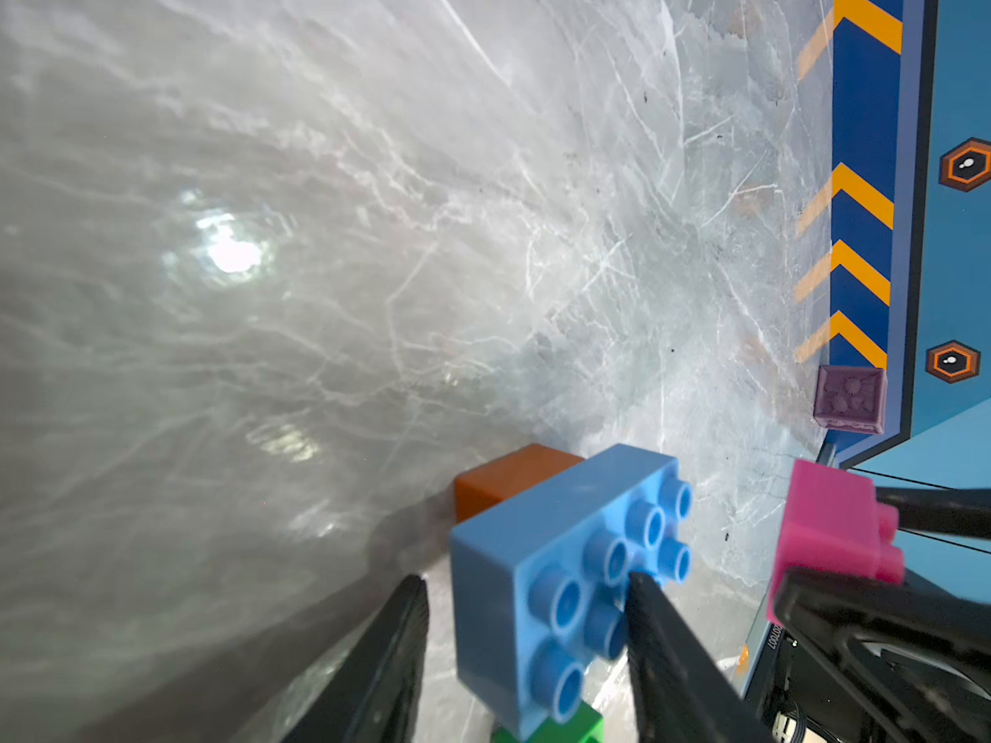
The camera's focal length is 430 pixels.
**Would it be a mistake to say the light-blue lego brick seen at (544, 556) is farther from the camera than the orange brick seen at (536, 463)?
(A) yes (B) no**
A

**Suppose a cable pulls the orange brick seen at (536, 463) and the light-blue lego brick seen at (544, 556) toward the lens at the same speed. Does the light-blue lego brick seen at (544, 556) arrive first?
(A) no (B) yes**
B

